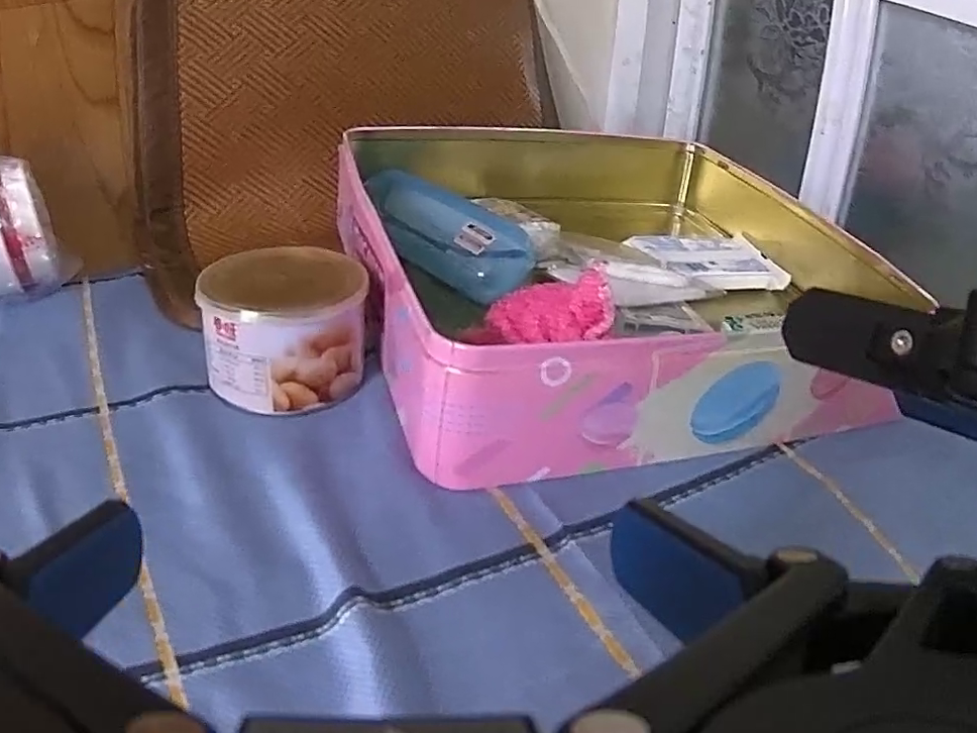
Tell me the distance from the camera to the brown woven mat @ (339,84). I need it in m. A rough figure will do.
Approx. 0.56 metres
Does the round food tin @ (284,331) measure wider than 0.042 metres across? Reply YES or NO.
YES
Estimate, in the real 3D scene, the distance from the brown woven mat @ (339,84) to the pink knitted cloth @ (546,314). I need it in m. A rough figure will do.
Approx. 0.30 metres
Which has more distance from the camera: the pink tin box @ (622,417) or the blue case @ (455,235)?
The blue case
